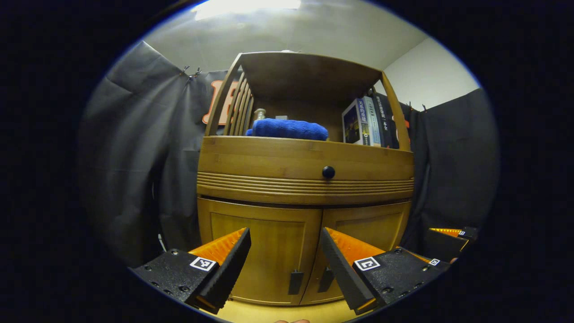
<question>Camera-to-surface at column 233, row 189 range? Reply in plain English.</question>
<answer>The surface at column 233, row 189 sits about 25.5 centimetres away.</answer>
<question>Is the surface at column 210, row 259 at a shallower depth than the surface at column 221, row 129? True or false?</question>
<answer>true</answer>
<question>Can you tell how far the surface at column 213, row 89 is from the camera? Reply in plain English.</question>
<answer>It's about 65.5 centimetres away.</answer>
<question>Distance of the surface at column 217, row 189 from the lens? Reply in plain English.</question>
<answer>It's 25.3 centimetres away.</answer>
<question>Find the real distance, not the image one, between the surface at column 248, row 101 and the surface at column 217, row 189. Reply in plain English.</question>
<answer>Roughly 51.6 centimetres.</answer>
